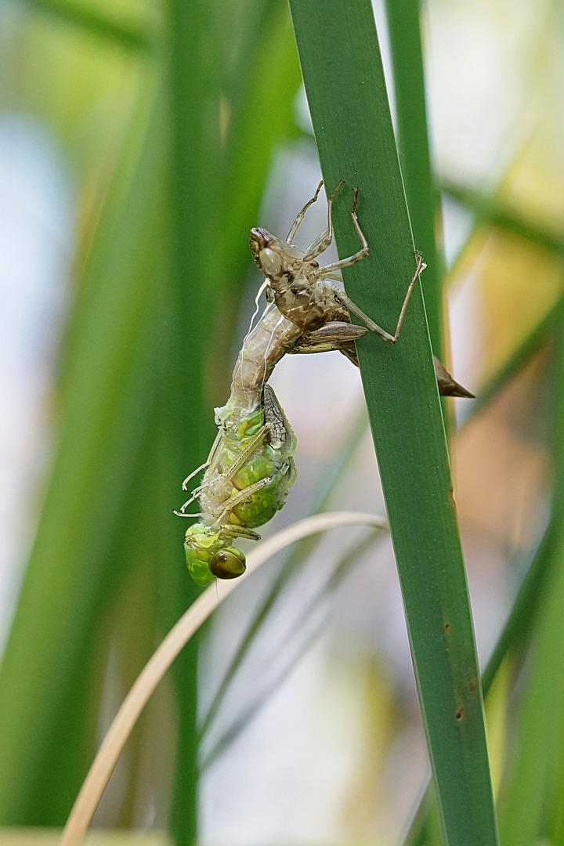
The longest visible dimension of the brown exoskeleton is 4 centimetres.
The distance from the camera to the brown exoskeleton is 14 centimetres.
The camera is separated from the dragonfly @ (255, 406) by 15 centimetres.
